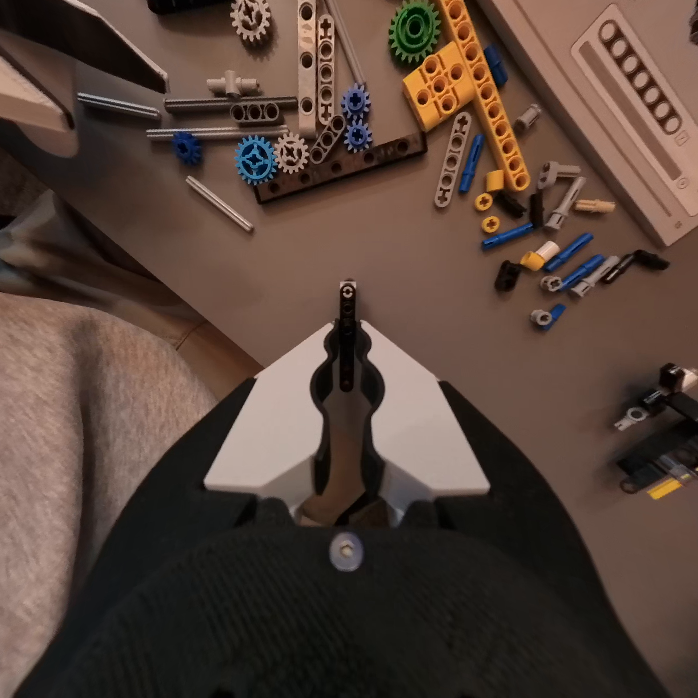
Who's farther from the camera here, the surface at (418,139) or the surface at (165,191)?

the surface at (165,191)

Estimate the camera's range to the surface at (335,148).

14.1 cm

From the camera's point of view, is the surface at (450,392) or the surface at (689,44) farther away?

the surface at (689,44)

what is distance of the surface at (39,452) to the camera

13.3 cm

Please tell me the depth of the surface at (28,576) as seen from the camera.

12.1 cm

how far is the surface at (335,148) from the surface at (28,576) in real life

22.9 cm

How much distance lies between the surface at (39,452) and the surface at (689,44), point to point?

32.7 cm

